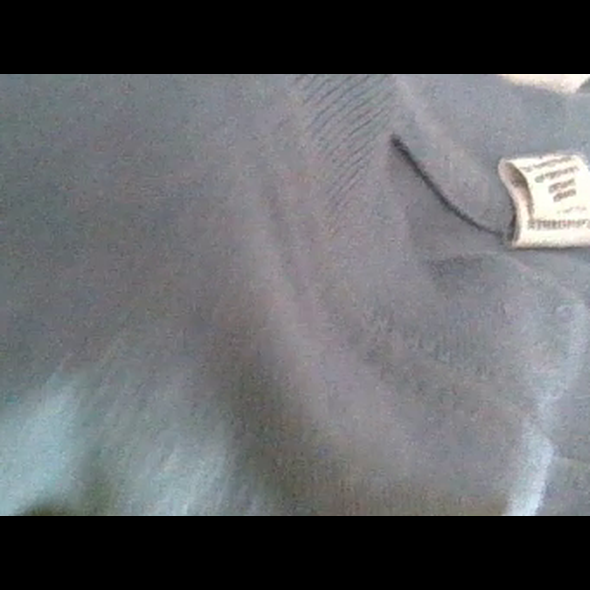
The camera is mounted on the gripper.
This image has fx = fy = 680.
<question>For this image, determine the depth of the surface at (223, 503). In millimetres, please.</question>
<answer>approximately 69 millimetres</answer>
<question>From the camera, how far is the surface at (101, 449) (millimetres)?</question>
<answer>approximately 63 millimetres</answer>
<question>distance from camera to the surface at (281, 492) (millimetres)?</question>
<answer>approximately 71 millimetres</answer>
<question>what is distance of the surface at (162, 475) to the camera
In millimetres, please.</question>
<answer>approximately 65 millimetres</answer>
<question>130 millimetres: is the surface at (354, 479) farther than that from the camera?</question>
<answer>no</answer>
